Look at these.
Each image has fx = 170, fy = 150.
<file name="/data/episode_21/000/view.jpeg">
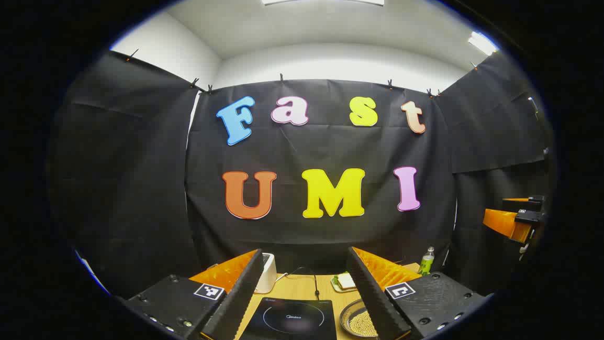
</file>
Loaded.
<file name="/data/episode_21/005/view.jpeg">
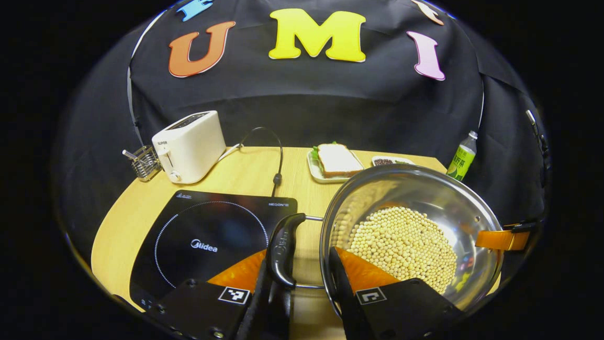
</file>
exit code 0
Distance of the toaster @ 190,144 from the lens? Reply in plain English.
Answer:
Roughly 320 mm from the viewpoint.
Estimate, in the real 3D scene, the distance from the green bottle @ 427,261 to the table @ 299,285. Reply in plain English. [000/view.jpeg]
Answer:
About 583 mm, straight-line.
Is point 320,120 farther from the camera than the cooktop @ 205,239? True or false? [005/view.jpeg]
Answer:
True.
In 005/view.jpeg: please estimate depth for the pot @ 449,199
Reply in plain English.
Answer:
I'd say 178 mm.
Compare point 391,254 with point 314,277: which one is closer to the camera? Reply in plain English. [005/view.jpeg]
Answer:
I'd say point 391,254.
